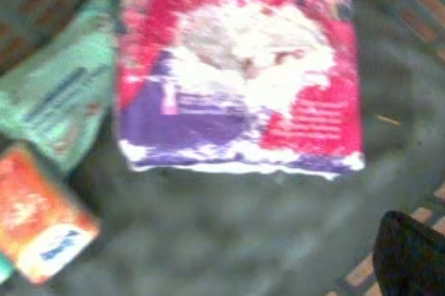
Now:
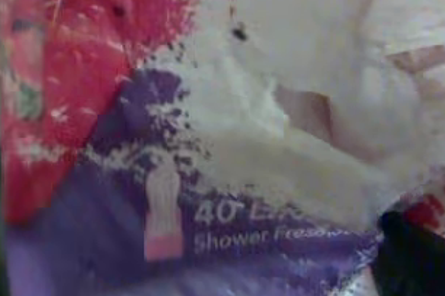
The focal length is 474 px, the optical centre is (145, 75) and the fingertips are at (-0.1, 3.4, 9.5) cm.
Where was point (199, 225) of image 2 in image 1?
[181, 104]
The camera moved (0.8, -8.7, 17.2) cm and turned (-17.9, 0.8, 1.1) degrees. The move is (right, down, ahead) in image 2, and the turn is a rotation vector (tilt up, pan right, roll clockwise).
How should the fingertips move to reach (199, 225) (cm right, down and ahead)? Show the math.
In image 1: (181, 104)
Lens distortion: small
With the camera's turn undone = (181, 104) rotated by (17.9, -0.8, -1.1) degrees = (174, -47)
Parallax in y = -47 − 225 = -272 px
Pixels from centre = -47 − 75 = -122 px
Depth = (focal length × move down − pixels from centre × move ahead) / parallax = (474 × (-8.7) − (-122) × 17.2) / (-272) = (-4123.8 − (-2098.4)) / (-272) = -2025.4 / (-272) = 7.4 cm
Right of the camera = (x − centre x) × depth / focal length = (199 − 145) × 7.4 / 474 = 0.8 cm
Down from the camera = (y − centre y) × depth / focal length = (225 − 75) × 7.4 / 474 = 2.3 cm
From the fingertips = (right, down, depth) − fingertips = (0.8, 2.3, 7.4) − (-0.1, 3.4, 9.5) = (0.9, -1.1, -2.1) cm
Between the fingers? no
